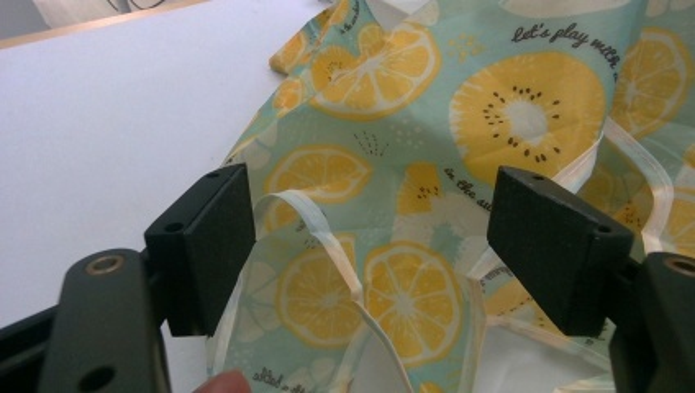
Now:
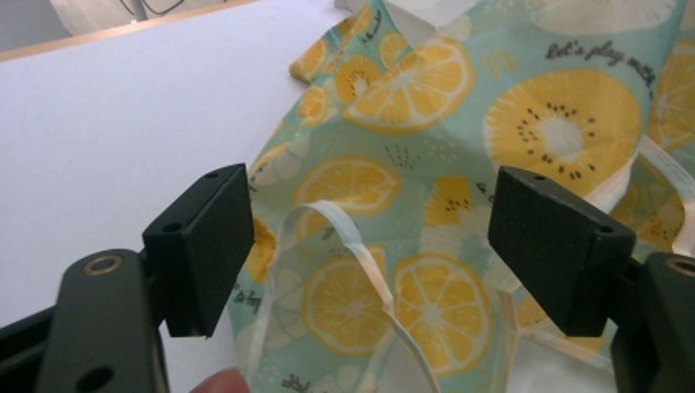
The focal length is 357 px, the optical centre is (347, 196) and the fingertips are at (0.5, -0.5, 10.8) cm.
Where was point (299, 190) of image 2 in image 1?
[270, 180]
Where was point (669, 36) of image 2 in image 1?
[633, 20]
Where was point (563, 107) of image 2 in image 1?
[528, 90]
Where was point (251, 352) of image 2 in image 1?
[219, 346]
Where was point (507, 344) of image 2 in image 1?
[476, 331]
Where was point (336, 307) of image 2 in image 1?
[311, 299]
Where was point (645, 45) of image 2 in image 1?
[608, 25]
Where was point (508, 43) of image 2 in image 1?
[476, 27]
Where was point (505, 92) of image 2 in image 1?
[472, 76]
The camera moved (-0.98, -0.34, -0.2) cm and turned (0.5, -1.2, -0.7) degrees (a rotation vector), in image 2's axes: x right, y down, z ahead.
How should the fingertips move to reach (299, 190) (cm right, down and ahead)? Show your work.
Match in image 1: (270, 180)
Lens distortion: small
Corrected for the turn = (270, 180) rotated by (-0.5, 1.2, 0.7) degrees = (278, 182)
Disparity in x = 278 - 299 = -21 px
Pixels from centre = 278 - 347 = -69 px
Depth = (focal length × move right - pixels from centre × move ahead) / disparity = (357 × (-0.98) - (-69) × (-0.2)) / (-21) = (-349.86 - 13.8) / (-21) = -363.66 / (-21) = 17.3 cm
Right of the camera = (x - centre x) × depth / focal length = (299 - 347) × 17.3 / 357 = -2.3 cm
Down from the camera = (y - centre y) × depth / focal length = (190 - 196) × 17.3 / 357 = -0.3 cm
Offset = (right, down, depth) - fingertips = (-2.3, -0.3, 17.3) - (0.5, -0.5, 10.8) = (-2.8, 0.2, 6.5) cm
Between the fingers? no
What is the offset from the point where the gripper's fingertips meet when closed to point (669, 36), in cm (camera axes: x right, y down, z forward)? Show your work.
Match in image 1: (633, 20)
Lens distortion: small
Corrected for the turn = (633, 20) rotated by (-0.5, 1.2, 0.7) degrees = (646, 24)
Disparity in x = 646 - 669 = -23 px
Pixels from centre = 646 - 347 = 299 px
Depth = (focal length × move right - pixels from centre × move ahead) / disparity = (357 × (-0.98) - 299 × (-0.2)) / (-23) = (-349.86 - (-59.8)) / (-23) = -290.06 / (-23) = 12.6 cm
Right of the camera = (x - centre x) × depth / focal length = (669 - 347) × 12.6 / 357 = 11.4 cm
Down from the camera = (y - centre y) × depth / focal length = (36 - 196) × 12.6 / 357 = -5.6 cm
Offset = (right, down, depth) - fingertips = (11.4, -5.6, 12.6) - (0.5, -0.5, 10.8) = (10.9, -5.1, 1.8) cm
Between the fingers? no
